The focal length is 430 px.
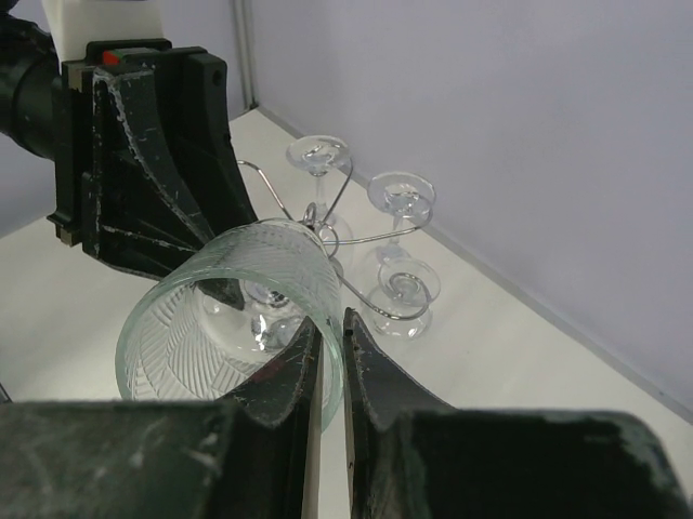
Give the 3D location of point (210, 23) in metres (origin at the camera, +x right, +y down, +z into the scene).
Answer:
(-0.280, -0.495, 0.866)

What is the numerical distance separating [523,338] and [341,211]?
41.6 cm

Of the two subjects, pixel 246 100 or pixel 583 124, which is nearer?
pixel 583 124

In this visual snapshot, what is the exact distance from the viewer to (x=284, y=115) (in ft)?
3.317

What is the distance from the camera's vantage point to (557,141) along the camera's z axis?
0.590 metres

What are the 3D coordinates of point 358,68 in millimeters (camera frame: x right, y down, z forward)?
(23, -353, 767)

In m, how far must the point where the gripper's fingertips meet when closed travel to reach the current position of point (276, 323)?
0.045

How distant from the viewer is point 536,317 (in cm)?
75.6

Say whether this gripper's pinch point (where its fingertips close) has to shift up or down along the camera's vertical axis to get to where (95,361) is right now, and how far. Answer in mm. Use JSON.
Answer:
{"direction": "down", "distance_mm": 131}

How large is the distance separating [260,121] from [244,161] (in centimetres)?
14.8

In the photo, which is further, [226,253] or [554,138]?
[554,138]

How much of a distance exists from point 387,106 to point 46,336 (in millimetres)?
688

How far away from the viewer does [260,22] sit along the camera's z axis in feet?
2.893

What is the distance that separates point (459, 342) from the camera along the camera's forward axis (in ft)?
2.344

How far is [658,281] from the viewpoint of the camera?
1.969ft

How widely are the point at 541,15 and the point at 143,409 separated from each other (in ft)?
2.065

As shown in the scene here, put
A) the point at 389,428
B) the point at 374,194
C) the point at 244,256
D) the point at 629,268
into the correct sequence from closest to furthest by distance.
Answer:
the point at 389,428 < the point at 244,256 < the point at 374,194 < the point at 629,268

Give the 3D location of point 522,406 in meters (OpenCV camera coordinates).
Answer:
(0.275, 0.224, 0.659)

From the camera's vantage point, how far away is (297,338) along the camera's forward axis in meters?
0.114

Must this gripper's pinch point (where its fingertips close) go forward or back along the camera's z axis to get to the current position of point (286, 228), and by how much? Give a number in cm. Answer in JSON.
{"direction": "forward", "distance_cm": 3.0}

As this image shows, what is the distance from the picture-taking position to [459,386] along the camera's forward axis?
67.0 cm

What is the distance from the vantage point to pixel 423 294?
1.211 feet

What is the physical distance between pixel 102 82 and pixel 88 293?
2.139 feet

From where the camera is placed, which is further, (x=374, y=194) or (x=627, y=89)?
(x=627, y=89)

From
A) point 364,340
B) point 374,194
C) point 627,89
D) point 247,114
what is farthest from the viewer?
point 247,114

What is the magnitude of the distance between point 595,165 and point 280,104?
2.275ft

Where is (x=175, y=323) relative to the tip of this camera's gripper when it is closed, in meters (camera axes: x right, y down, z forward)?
(-0.058, 0.002, 0.005)
